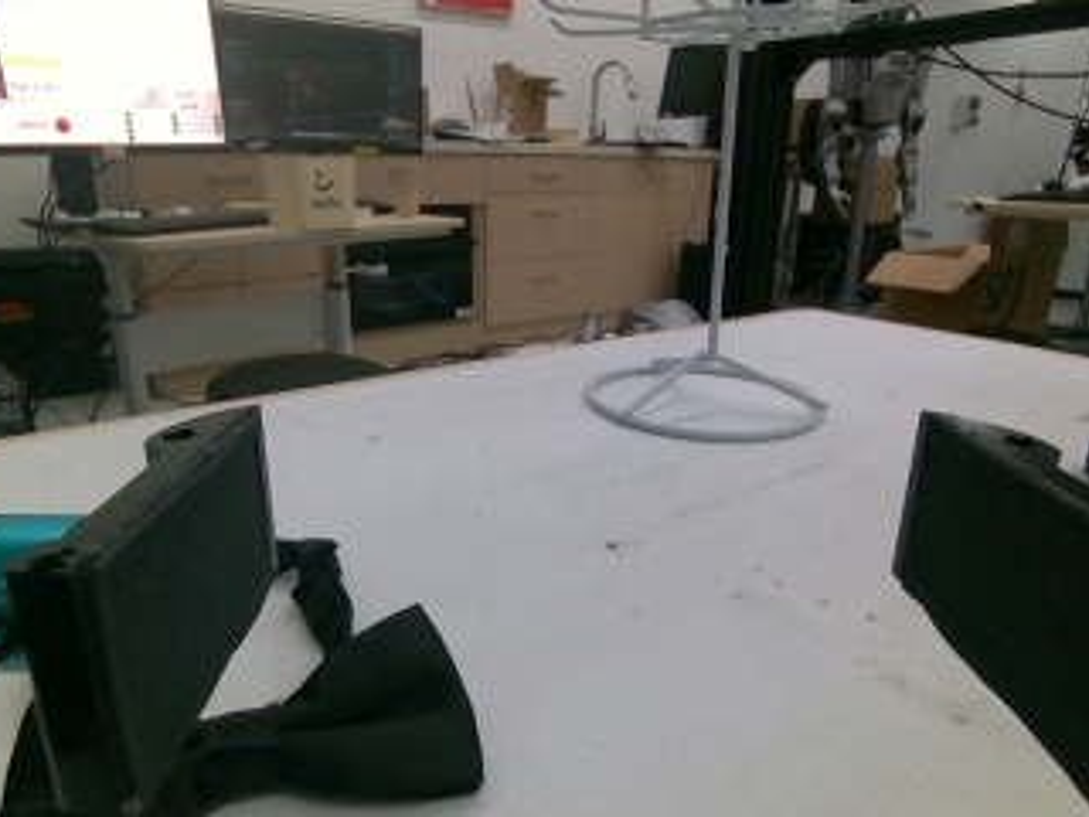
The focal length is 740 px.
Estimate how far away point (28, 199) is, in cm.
258.3
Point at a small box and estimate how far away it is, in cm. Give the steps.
Pixel: (307, 178)
Edges: (267, 194), (355, 194)
Apparent span = 355 - 267 = 88 px
True span ≈ 18.0 cm
Depth = focal length × true span / apparent span = 740 × 18.0 / 88 = 151.4 cm
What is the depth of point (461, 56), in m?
2.945
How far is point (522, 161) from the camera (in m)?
2.938
